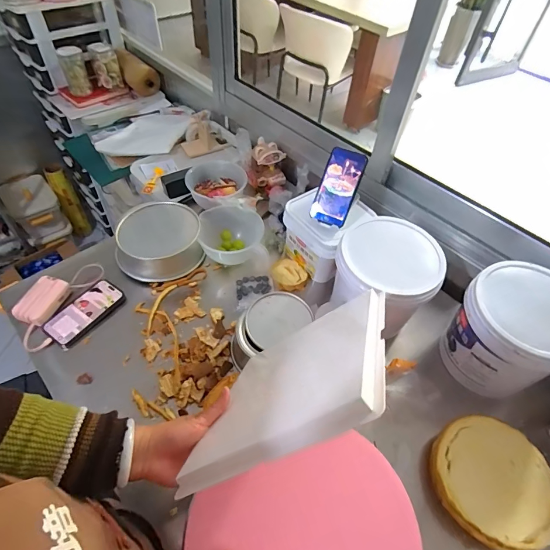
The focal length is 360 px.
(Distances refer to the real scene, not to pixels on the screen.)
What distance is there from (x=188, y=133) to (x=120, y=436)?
39.43 inches

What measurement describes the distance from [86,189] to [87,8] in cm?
72.9

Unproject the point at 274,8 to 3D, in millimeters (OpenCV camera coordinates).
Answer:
(-6, -1693, 2269)

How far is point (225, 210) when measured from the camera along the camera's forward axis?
86.9 centimetres

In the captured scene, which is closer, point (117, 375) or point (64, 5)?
point (117, 375)

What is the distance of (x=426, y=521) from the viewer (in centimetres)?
57.4

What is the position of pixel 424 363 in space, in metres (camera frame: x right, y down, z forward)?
(0.333, 0.196, 0.801)

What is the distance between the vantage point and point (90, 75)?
4.256 ft

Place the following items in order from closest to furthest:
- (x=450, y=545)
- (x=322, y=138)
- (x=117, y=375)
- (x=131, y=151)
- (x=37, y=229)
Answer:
(x=450, y=545)
(x=117, y=375)
(x=322, y=138)
(x=131, y=151)
(x=37, y=229)

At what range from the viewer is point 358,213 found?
816mm

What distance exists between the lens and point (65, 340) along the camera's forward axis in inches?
28.78

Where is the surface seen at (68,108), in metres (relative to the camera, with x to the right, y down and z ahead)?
(-0.751, -0.606, 1.308)

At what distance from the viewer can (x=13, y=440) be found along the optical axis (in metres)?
0.382

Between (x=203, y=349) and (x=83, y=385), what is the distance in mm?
230

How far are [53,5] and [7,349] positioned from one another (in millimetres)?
1371

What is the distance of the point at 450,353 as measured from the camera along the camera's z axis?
28.20 inches

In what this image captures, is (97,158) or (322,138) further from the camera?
(97,158)

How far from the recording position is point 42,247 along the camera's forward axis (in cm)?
161.2

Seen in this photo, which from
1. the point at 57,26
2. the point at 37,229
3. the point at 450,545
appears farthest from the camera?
the point at 37,229

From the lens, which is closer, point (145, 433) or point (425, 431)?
point (145, 433)

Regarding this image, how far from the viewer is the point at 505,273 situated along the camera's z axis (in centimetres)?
64.9

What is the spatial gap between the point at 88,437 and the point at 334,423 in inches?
11.50

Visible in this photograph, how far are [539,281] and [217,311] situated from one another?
61.6 centimetres
